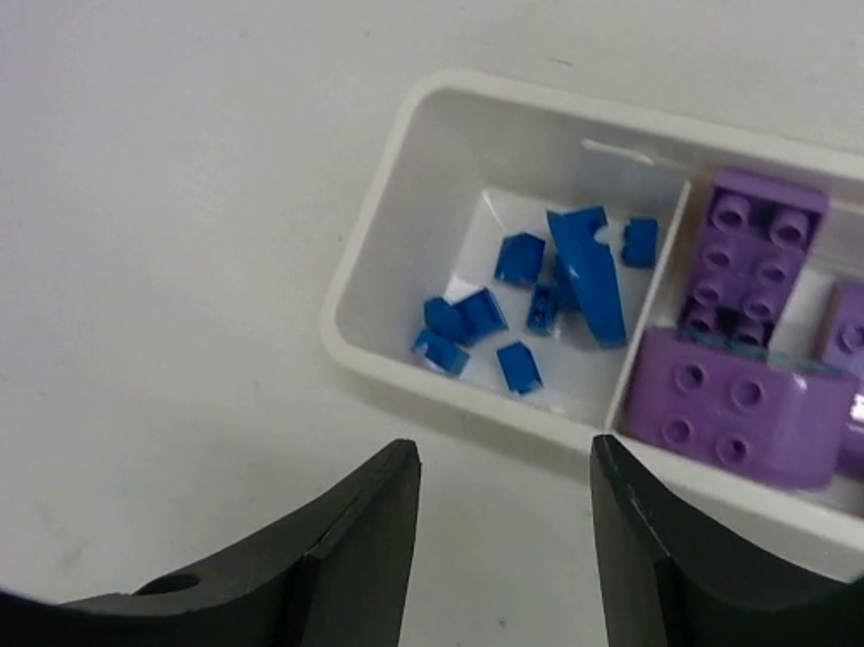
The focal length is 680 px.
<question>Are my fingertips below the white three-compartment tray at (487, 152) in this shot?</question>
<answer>yes</answer>
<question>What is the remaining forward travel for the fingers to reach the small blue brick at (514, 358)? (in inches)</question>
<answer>2.8</answer>
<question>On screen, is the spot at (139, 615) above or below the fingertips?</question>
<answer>below</answer>
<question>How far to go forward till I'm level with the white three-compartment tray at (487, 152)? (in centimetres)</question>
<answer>13.0</answer>
